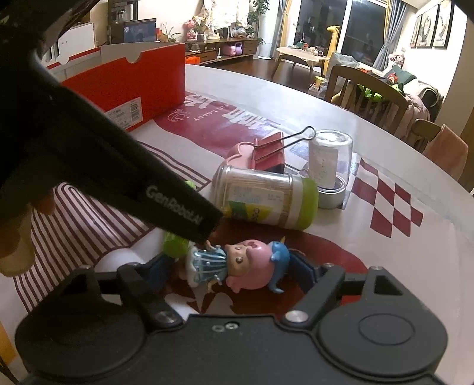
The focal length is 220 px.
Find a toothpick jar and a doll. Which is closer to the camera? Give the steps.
Toothpick jar: pixel (266, 198), depth ≈ 16.3 cm
Doll: pixel (237, 266), depth ≈ 12.3 cm
Comparison: 12.3 < 16.3
Closer: doll
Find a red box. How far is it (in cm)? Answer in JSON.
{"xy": [127, 83], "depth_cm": 23.0}
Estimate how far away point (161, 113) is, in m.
0.316
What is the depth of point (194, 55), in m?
2.443
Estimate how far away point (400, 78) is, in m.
1.853
